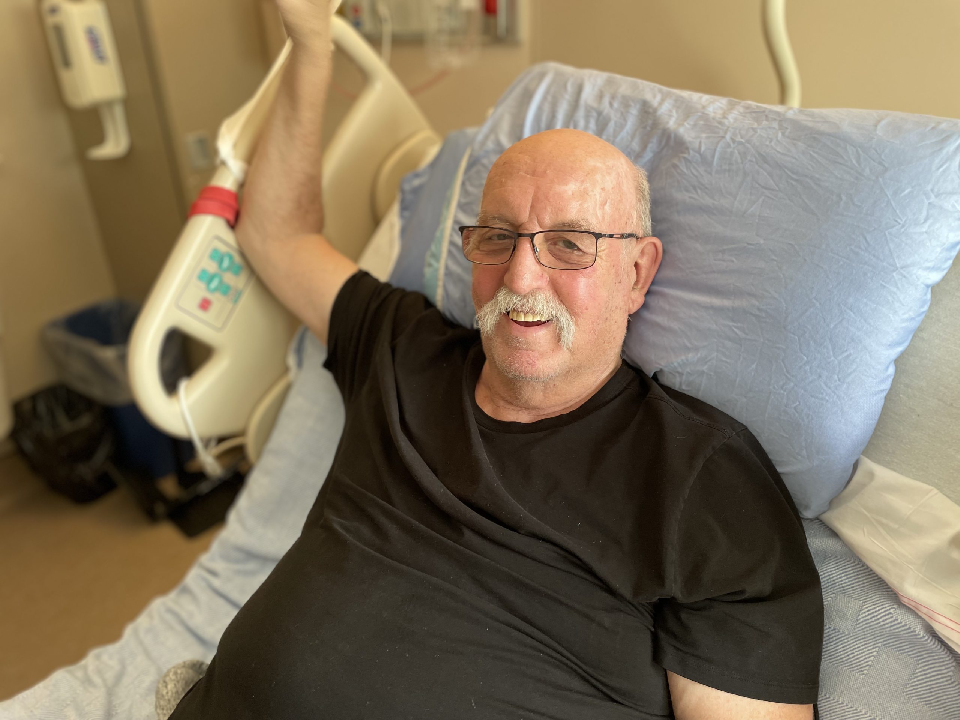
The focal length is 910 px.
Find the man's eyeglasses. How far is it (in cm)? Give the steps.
Position in the image: (542, 246)
Endpoints: (464, 244), (636, 236)
Span in pixels = sqrt((636 - 464)**2 + (244 - 236)**2) = 172 px
Actual span ~ 13.5 cm
Distance from the camera = focal length * actual span / span in pixels = 910 * 13.5 / 172 = 71.4 cm
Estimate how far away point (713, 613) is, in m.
0.635
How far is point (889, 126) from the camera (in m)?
0.672
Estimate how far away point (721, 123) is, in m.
0.740
